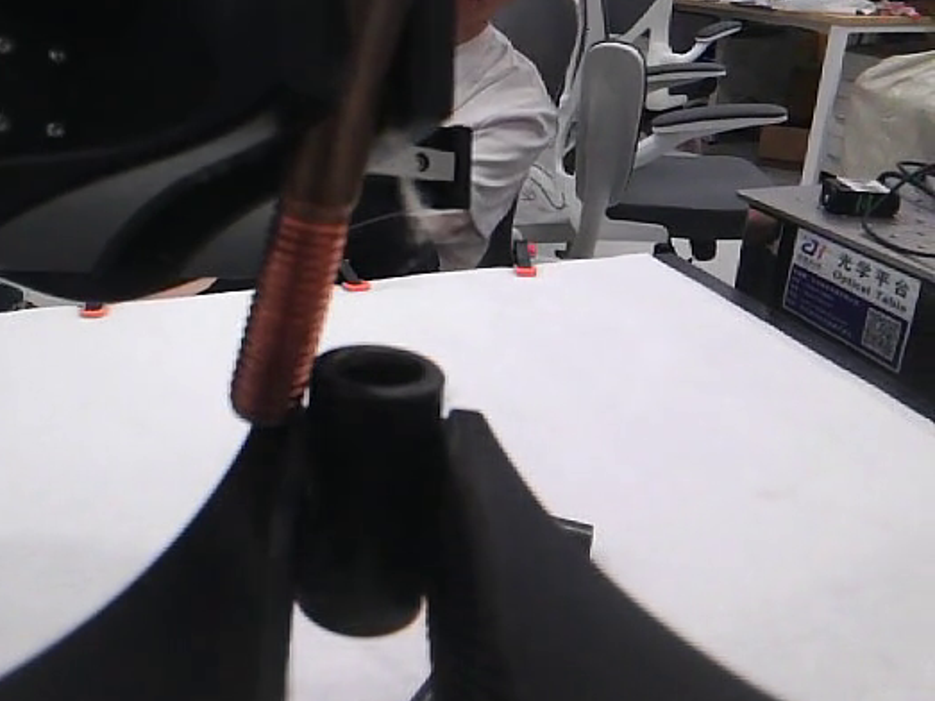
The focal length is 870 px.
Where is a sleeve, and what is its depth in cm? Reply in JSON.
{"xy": [367, 478], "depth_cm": 10.2}
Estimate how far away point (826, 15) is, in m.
3.03
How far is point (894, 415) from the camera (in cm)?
50.8
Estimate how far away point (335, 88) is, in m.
0.09
